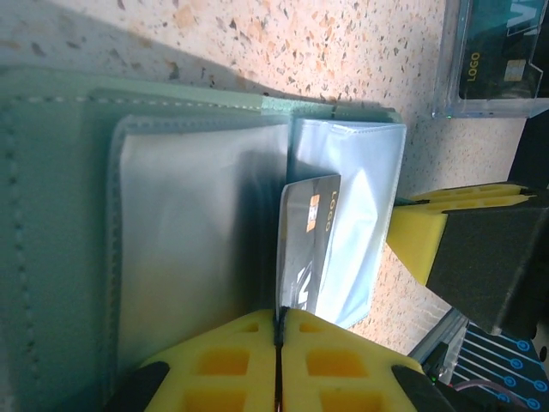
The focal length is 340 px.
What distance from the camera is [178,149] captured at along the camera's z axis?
0.075 metres

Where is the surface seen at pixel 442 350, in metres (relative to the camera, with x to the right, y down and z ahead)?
(0.231, 0.200, 0.456)

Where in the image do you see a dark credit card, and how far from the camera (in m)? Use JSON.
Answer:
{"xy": [308, 236], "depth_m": 0.107}

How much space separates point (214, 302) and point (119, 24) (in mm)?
70

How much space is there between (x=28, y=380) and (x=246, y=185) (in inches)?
2.52

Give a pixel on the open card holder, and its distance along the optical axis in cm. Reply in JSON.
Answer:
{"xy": [60, 223], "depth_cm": 6.4}

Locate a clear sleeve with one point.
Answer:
(360, 223)

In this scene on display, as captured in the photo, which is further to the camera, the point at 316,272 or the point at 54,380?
the point at 316,272

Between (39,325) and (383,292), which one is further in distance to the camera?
(383,292)

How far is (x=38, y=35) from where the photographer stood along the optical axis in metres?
0.054

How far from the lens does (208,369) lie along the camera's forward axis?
6.8 cm

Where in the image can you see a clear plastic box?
(450,86)

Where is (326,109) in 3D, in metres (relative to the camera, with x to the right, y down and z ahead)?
(0.018, -0.034, 0.117)

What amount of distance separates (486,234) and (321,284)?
0.074 metres

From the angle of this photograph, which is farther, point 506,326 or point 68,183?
point 506,326

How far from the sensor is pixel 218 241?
0.090 m

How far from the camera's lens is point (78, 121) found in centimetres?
6.2

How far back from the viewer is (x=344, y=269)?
0.139 meters

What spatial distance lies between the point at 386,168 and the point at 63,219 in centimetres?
11.8

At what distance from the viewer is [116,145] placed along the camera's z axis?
0.217 ft

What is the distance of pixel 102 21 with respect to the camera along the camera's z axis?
0.198ft
